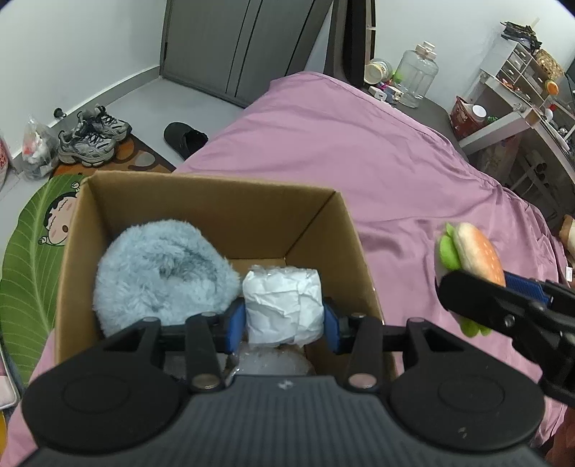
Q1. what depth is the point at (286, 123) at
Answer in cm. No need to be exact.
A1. The point at (286, 123) sits about 35 cm away.

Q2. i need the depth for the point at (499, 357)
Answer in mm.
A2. Roughly 239 mm from the viewpoint.

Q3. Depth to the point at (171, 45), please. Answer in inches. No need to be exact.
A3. Around 41 in.

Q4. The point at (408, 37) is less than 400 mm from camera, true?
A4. no

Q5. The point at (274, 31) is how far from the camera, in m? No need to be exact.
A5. The point at (274, 31) sits about 0.87 m away.

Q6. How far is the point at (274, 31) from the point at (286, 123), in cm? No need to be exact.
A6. About 89 cm apart.

